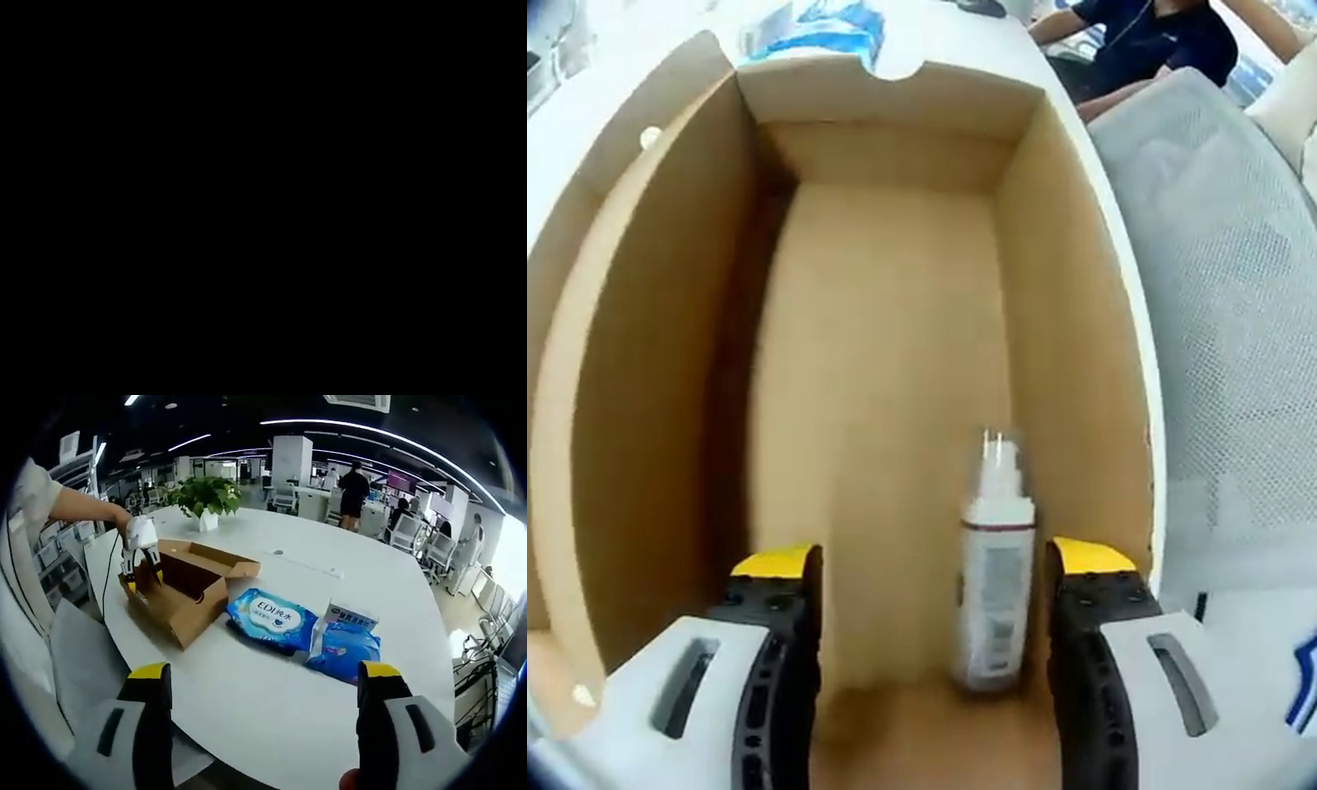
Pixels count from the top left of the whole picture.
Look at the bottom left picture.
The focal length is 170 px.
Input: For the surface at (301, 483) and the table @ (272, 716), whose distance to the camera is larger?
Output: The surface at (301, 483)
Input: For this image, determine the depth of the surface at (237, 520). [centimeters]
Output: 98.8 cm
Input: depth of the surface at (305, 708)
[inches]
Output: 9.0 in
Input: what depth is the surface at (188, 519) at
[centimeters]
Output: 105.6 cm
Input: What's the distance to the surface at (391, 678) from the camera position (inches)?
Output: 2.8 in
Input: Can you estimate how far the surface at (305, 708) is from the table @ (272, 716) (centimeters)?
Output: 5.6 cm
